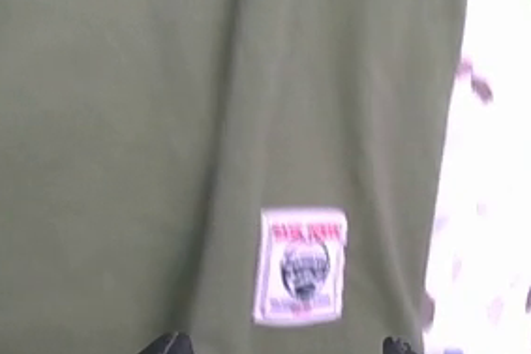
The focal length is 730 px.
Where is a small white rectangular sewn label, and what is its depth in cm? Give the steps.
Position in the image: (303, 240)
Opposite edges: (297, 325), (304, 209)
Size in the image = √((304 - 297)² + (325 - 209)²) = 116 px
True size ≈ 4.6 cm
Depth = focal length × true size / size in the image = 730 × 4.6 / 116 = 28.9 cm
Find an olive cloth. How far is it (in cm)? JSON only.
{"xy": [132, 15], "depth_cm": 24.9}
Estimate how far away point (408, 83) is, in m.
0.294
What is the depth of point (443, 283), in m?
0.317
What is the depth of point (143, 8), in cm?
25.0
